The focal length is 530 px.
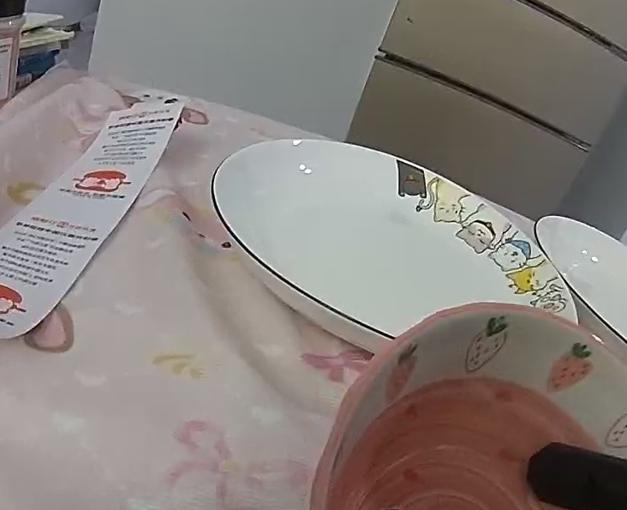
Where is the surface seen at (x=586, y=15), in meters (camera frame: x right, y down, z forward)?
(0.564, -0.561, 0.957)

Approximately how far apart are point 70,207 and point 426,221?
22.1cm

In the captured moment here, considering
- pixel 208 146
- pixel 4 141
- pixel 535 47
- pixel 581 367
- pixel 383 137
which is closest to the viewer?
pixel 581 367

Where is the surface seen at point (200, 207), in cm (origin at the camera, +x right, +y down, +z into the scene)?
(-6.3, -2.8, 28.9)

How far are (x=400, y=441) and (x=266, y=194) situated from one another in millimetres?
187

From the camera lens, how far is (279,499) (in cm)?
15.3

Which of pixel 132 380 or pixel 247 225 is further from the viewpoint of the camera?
pixel 247 225

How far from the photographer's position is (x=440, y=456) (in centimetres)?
15.0

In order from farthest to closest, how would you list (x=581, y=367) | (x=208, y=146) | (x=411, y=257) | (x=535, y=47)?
(x=535, y=47), (x=208, y=146), (x=411, y=257), (x=581, y=367)

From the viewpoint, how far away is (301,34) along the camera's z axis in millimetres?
1493

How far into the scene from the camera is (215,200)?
238mm

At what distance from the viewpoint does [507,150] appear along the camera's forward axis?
1.148m

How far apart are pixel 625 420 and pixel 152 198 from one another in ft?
0.813

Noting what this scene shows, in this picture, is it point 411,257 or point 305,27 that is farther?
point 305,27

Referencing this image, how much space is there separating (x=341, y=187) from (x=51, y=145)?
0.186 meters

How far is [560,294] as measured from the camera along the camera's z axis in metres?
0.284

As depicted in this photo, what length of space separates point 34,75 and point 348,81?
3.834 feet

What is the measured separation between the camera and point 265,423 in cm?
17.7

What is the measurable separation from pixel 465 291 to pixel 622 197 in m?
1.306

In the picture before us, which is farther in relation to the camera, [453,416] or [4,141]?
[4,141]

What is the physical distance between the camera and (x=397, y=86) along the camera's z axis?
112.2cm

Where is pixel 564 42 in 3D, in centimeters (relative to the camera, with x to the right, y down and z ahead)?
(52.3, -49.8, 99.9)

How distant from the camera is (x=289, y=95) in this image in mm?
1610
